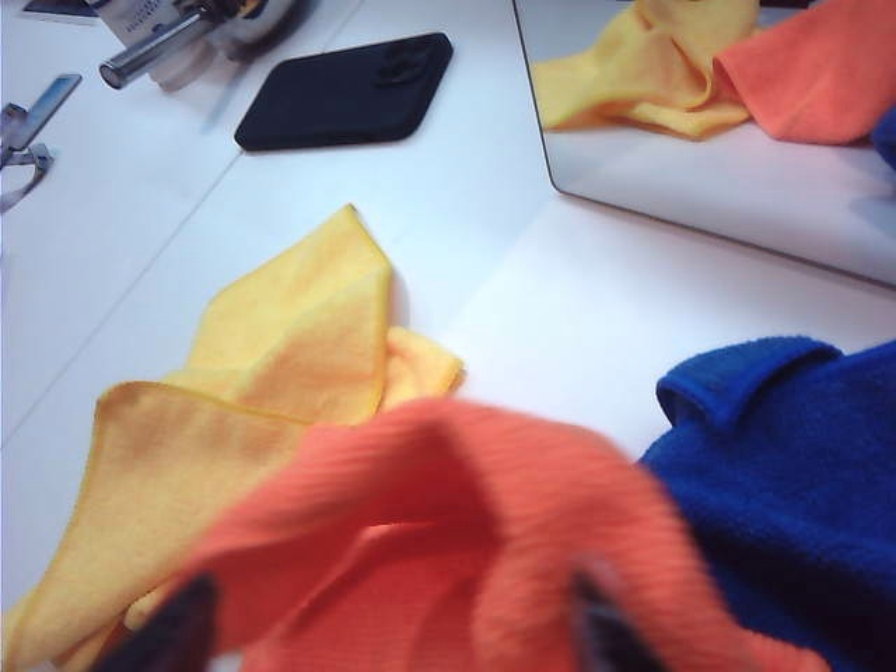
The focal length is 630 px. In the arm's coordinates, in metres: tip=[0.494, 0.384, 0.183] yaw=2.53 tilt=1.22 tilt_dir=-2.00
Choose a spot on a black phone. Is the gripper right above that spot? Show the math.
Black phone: at (361, 94)
Spot straight below the gripper: below the picture
Gap right in the picture ≈ -0.114 m
Gap up in the picture ≈ 0.337 m
Picture right, in the arm's axes = (cos(yaw), sin(yaw)) = (cos(2.53), sin(2.53)) = (-0.819, 0.574)
Picture up, in the arm's axes = (-sin(yaw), cos(yaw)) = (-0.574, -0.819)
Move = gap right × picture right + gap up × picture up = -0.114 × (-0.819, 0.574) + 0.337 × (-0.574, -0.819) = (-0.100, -0.341) m
Goal = tip + move = (0.494, 0.384) + (-0.100, -0.341) = (0.394, 0.043) m
Length of the move = √((-0.100)² + (-0.341)²) = 0.355 m
Lined up (within 0.02 m)? 0.355 ≥ 0.02, so no
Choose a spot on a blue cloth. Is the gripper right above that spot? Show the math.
Blue cloth: at (776, 458)
Spot straight below the gripper: below the picture
Gap right in the picture ≈ 0.058 m
Gap up in the picture ≈ 0.047 m
Picture right, in the arm's axes = (cos(yaw), sin(yaw)) = (cos(2.53), sin(2.53)) = (-0.819, 0.574)
Picture up, in the arm's axes = (-sin(yaw), cos(yaw)) = (-0.574, -0.819)
Move = gap right × picture right + gap up × picture up = 0.058 × (-0.819, 0.574) + 0.047 × (-0.574, -0.819) = (-0.074, -0.005) m
Goal = tip + move = (0.494, 0.384) + (-0.074, -0.005) = (0.420, 0.379) m
Length of the move = √((-0.074)² + (-0.005)²) = 0.074 m
Lined up (within 0.02 m)? 0.074 ≥ 0.02, so no
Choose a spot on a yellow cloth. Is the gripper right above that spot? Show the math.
Yellow cloth: at (297, 349)
Spot straight below the gripper: below the picture
Gap right in the picture ≈ -0.113 m
Gap up in the picture ≈ 0.130 m
Picture right, in the arm's axes = (cos(yaw), sin(yaw)) = (cos(2.53), sin(2.53)) = (-0.819, 0.574)
Picture up, in the arm's axes = (-sin(yaw), cos(yaw)) = (-0.574, -0.819)
Move = gap right × picture right + gap up × picture up = -0.113 × (-0.819, 0.574) + 0.130 × (-0.574, -0.819) = (0.018, -0.171) m
Goal = tip + move = (0.494, 0.384) + (0.018, -0.171) = (0.512, 0.213) m
Length of the move = √(0.018² + (-0.171)²) = 0.172 m
Lined up (within 0.02 m)? 0.172 ≥ 0.02, so no
